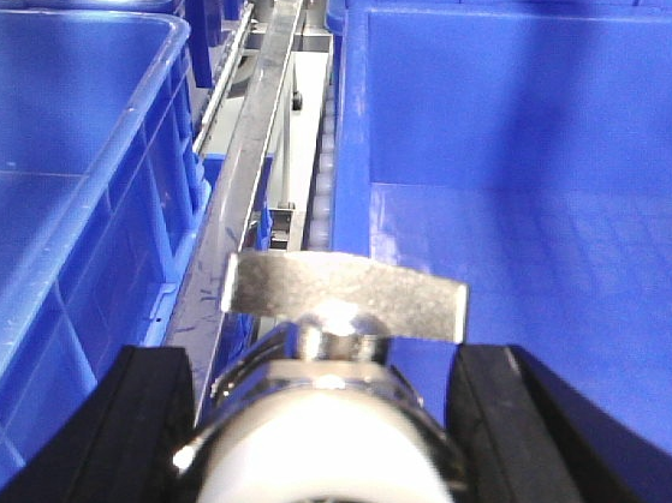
How distant is the surface at (105, 265) from the surface at (536, 247)? In millimeters, please. Return JSON.
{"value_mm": 340}
How distant is the open blue box at (537, 197) from the surface at (428, 136)? In millimeters, please. Return JSON.
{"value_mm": 119}
How distant is the surface at (213, 473) from the surface at (477, 35)? In millimeters, please. Return JSON.
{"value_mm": 442}
How distant is the surface at (433, 192) from the surface at (462, 431)? In millimeters, please. Return JSON.
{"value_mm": 463}
Looking at this photo, what's the depth of the open blue box at (537, 197)? In millimeters, please. Return JSON.
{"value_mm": 549}
Can you tell how far the surface at (213, 473) is from the camera? In millimeters, please. Return JSON.
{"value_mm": 86}
Give me the range from the camera to the surface at (477, 35). In millimeters, please. Return JSON.
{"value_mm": 459}
Compare the depth of the surface at (428, 136) and the surface at (462, 431). Which is farther? Return JSON.
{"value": "surface at (428, 136)"}
